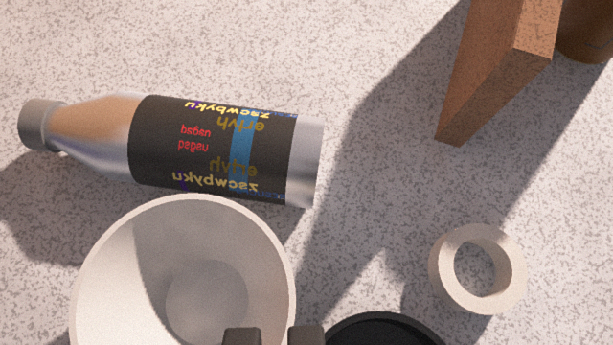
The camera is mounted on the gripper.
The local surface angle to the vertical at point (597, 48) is 0°.
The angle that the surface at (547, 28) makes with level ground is 0°.
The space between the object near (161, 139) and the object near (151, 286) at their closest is 1.5 centimeters.
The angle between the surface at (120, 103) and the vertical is 68°.
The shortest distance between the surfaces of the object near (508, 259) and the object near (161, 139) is 7.3 centimeters.
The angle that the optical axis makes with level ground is 73°.
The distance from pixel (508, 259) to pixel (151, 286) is 19.4 centimeters.
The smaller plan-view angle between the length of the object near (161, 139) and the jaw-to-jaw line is 10°.
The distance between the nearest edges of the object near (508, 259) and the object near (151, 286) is 8.5 centimeters.
